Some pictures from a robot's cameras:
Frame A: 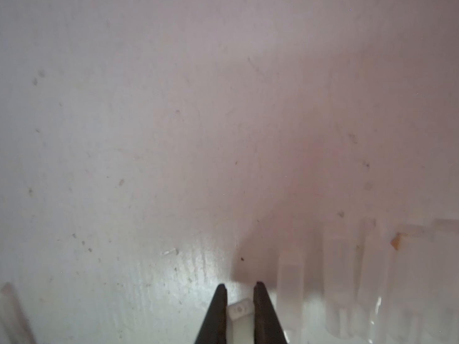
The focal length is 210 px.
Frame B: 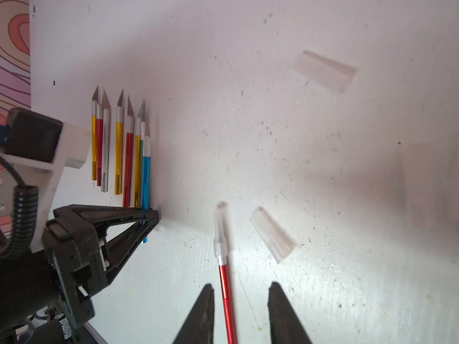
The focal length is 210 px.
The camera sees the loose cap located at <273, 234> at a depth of 0.169 m.
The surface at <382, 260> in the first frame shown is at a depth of 0.089 m.
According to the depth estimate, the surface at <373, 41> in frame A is 0.077 m from the camera.
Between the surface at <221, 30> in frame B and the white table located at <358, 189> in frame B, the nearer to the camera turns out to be the white table located at <358, 189> in frame B.
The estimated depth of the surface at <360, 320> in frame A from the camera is 0.095 m.
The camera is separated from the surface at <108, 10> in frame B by 0.318 m.
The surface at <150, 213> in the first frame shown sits 0.108 m from the camera.
